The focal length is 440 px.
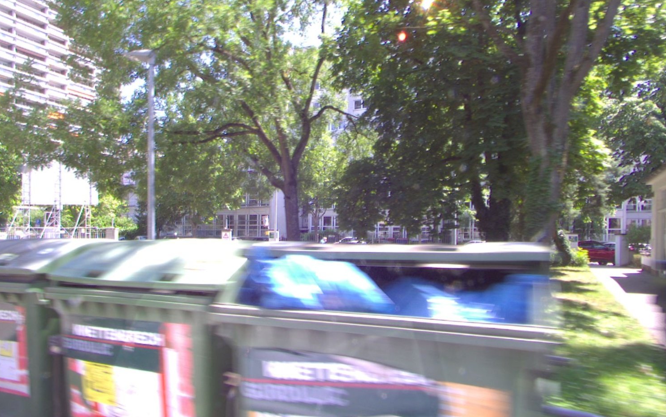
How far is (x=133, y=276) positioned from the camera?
2226mm

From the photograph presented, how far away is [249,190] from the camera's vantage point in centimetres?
2227

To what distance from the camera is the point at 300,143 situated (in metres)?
14.6

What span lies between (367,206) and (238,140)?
18.1 ft

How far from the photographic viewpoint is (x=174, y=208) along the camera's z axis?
5052 centimetres

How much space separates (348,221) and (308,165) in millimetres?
3987

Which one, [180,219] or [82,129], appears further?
[180,219]

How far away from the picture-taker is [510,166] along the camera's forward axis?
46.7ft

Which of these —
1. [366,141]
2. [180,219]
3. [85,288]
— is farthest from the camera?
[180,219]

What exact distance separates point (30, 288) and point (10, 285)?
0.16 metres

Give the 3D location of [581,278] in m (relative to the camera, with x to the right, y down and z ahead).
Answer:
(9.05, 2.48, 16.79)

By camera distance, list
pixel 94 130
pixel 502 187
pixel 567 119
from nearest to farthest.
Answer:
pixel 567 119 → pixel 94 130 → pixel 502 187

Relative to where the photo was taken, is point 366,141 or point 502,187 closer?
point 502,187

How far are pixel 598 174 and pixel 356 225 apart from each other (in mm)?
10365

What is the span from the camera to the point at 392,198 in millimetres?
16263

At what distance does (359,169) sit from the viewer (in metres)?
19.0

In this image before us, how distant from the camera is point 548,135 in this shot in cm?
961

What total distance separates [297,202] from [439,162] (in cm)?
561

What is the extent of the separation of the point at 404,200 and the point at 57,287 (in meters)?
14.3

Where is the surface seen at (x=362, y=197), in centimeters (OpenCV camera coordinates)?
(126, -43, 1935)

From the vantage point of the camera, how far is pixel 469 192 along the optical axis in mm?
14343

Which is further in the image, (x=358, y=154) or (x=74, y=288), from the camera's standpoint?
(x=358, y=154)

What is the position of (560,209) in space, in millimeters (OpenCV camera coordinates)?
(4647, 26, 9500)
